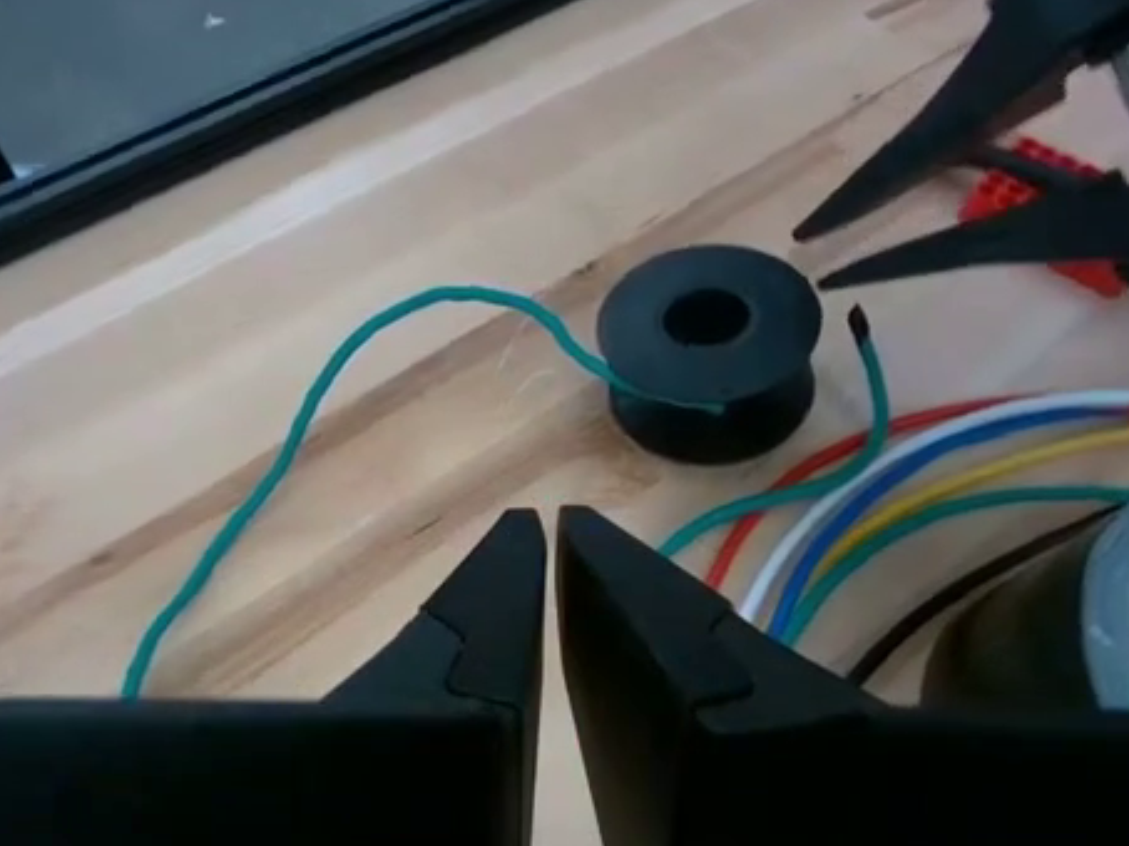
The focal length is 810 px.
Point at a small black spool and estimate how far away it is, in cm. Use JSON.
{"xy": [712, 309], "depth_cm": 25.7}
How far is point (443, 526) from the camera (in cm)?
26.1
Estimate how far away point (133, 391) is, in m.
0.293
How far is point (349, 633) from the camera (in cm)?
24.4
